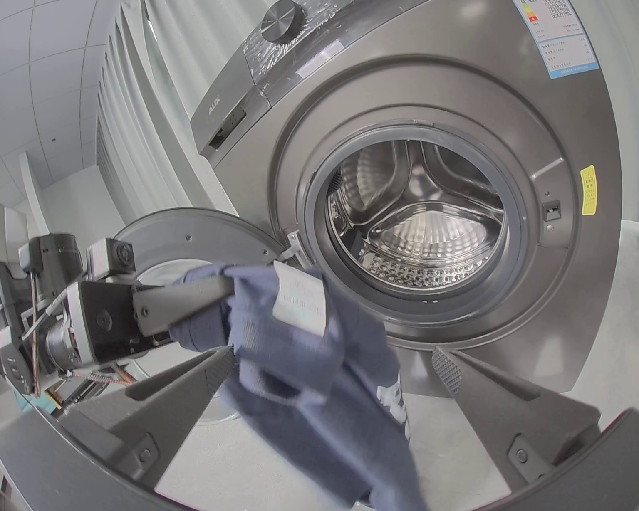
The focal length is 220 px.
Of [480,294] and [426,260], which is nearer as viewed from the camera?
[480,294]

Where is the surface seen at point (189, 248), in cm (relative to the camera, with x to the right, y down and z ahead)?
(-21.1, -1.0, 32.2)

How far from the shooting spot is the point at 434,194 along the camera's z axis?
0.478m

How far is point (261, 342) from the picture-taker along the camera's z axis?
10.4 cm

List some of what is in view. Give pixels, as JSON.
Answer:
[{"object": "blue garment", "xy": [319, 395]}]

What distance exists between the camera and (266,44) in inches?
7.92

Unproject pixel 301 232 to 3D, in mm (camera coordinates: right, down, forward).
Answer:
(-31, -40, 376)

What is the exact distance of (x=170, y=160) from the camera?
1.092 m

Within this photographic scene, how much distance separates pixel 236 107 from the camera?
273mm

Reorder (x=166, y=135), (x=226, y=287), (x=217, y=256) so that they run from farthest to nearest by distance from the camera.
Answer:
(x=166, y=135) → (x=217, y=256) → (x=226, y=287)

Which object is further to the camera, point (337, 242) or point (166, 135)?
point (166, 135)

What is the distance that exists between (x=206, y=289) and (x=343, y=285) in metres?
0.298

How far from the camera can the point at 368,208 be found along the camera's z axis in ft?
2.006

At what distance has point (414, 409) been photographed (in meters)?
0.469

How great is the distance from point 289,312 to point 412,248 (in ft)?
1.767

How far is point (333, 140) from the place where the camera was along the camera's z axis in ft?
0.842

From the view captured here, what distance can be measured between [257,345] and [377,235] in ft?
1.920

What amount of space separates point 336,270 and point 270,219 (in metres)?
0.152
